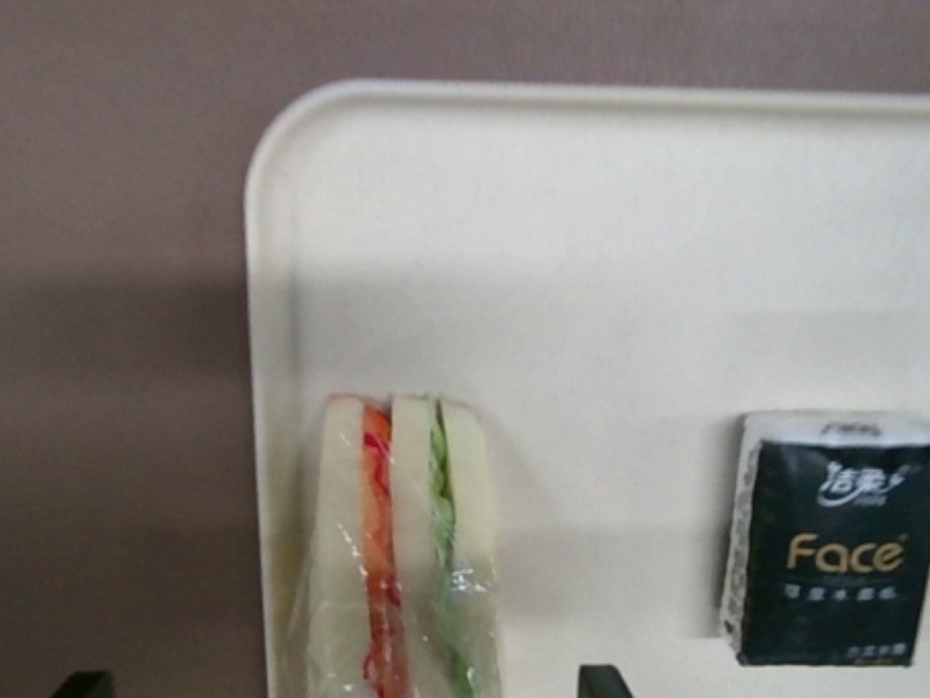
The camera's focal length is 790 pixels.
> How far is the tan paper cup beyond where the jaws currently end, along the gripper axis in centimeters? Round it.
The camera can't see the tan paper cup from here.
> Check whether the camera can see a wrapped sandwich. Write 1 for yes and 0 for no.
1
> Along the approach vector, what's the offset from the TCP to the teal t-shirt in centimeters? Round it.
I can't find the teal t-shirt in this picture.
